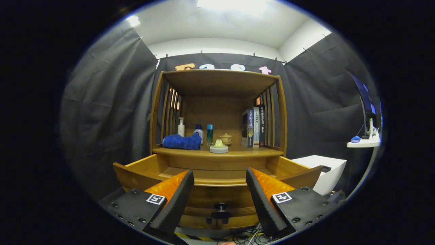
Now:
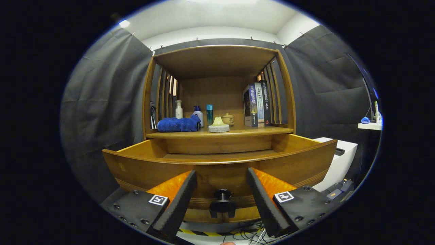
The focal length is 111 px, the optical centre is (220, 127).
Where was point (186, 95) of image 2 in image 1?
[188, 112]
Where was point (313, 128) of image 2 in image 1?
[305, 147]
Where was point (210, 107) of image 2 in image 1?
[210, 127]
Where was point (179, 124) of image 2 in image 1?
[183, 143]
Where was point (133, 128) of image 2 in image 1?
[133, 136]
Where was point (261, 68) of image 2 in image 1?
[260, 92]
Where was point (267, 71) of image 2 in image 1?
[266, 95]
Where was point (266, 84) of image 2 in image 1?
[264, 108]
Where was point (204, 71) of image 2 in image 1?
[207, 91]
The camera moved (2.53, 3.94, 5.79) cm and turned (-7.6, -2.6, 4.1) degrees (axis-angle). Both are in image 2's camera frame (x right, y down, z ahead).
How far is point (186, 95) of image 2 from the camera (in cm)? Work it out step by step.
Same point in image 1: (188, 112)
Lens distortion: too large to triangulate
Depth ≈ 71.2 cm
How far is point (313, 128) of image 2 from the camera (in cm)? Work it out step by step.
Same point in image 1: (305, 147)
Lens distortion: too large to triangulate
Depth ≈ 106.1 cm
